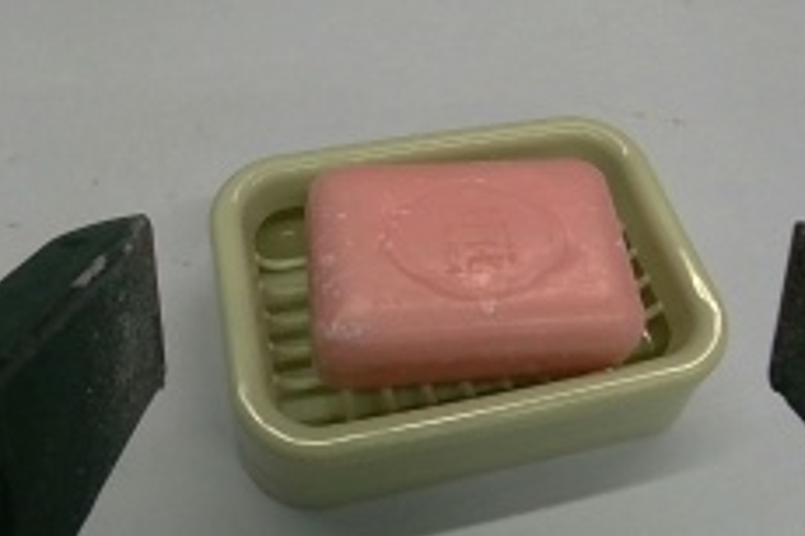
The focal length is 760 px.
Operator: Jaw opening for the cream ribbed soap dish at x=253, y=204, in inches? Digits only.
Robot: 4.7
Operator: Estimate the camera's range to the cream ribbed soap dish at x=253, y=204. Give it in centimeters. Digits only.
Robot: 20.1
